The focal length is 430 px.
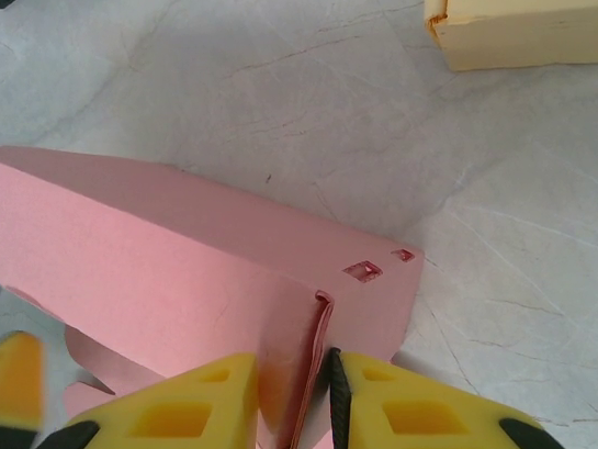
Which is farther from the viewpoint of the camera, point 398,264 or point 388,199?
point 388,199

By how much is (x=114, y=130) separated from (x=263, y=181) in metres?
0.109

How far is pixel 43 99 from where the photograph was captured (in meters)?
0.280

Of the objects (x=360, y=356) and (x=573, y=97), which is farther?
(x=573, y=97)

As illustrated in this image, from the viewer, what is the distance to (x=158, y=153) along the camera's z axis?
0.771 ft

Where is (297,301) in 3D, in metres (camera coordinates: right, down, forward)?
(0.000, 0.015, 0.085)

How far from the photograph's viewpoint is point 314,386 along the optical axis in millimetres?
88

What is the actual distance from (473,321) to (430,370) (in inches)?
1.05

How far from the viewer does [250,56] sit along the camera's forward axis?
0.205 meters

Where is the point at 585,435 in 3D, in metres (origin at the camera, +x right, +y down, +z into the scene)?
(0.099, 0.072, 0.151)

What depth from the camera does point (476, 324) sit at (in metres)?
0.165

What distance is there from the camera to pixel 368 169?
18.2cm

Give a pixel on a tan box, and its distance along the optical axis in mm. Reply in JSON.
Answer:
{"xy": [537, 3], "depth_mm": 114}

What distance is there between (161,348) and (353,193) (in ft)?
0.357

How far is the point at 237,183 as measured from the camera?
8.38 inches

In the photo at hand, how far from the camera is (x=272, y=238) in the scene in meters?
0.120

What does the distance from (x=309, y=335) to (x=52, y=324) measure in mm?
266

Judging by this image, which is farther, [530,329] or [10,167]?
[530,329]
